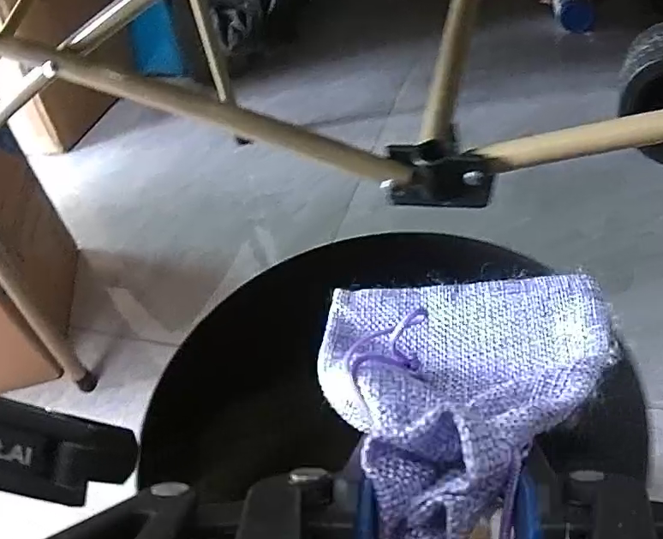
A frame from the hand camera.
In this photo, does pixel (89, 24) lie less than 20 cm from the point the shot was taken from? Yes or no?
Answer:
No
distance camera pixel (337, 20)
Answer:
115.4 cm
From this vantage point, how far off is pixel (60, 471)?
Answer:
13.1 cm
How far is pixel (89, 24) away from pixel (594, 228)?
Answer:
56.9 cm
Tell me the distance between the camera and pixel (188, 26).
Answer:
100.9 cm
please estimate depth for pixel (36, 346)
Answer:
64.8 cm
Depth reading at pixel (352, 225)?
Answer:
75.1 cm
Estimate how far from the lens pixel (594, 228) is.
Answer:
67.3 cm
